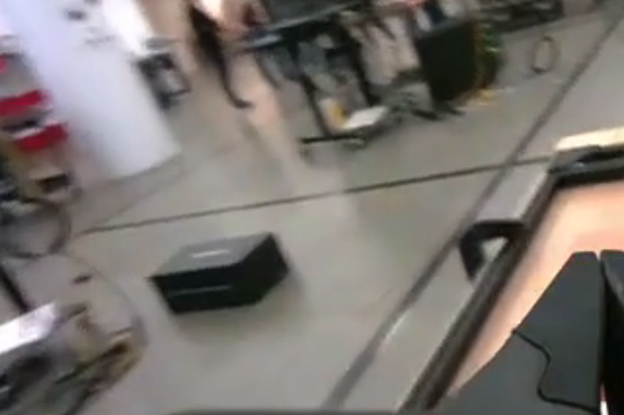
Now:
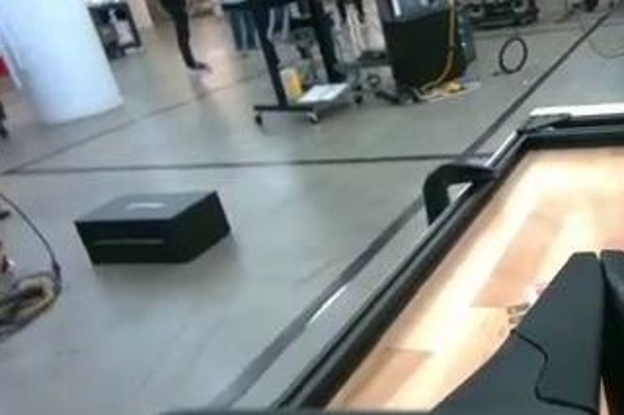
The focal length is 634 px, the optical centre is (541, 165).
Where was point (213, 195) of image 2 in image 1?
[270, 237]
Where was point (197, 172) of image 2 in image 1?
[257, 211]
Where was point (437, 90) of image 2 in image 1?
[473, 100]
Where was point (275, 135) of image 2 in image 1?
[324, 165]
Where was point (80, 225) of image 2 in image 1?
[154, 279]
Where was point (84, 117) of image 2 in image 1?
[146, 169]
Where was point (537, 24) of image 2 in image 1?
[563, 18]
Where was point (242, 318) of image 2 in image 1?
[314, 353]
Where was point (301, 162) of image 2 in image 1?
[351, 190]
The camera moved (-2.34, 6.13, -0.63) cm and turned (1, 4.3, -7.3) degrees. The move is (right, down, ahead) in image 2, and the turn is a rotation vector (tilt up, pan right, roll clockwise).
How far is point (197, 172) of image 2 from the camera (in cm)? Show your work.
Match in image 1: (257, 211)
Lens distortion: small
Without the rotation = (257, 211) rotated by (-1, -4.3, 7.3) degrees = (193, 183)
Parallax in y = 183 - 172 = 11 px
Pixels from centre = 183 - 165 = 18 px
Depth = (focal length · move down - pixels from centre · move ahead) / parallax = (634 · 6.13 - 18 · (-0.63)) / 11 = (3886.42 - (-11.34)) / 11 = 3897.76 / 11 = 354.3 cm
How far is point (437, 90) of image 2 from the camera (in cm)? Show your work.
Match in image 1: (473, 100)
Lens distortion: small
Without the rotation = (473, 100) rotated by (-1, -4.3, 7.3) degrees = (433, 99)
Parallax in y = 99 - 90 = 9 px, too small to triangulate
Estimated depth ≈ 440.1 cm
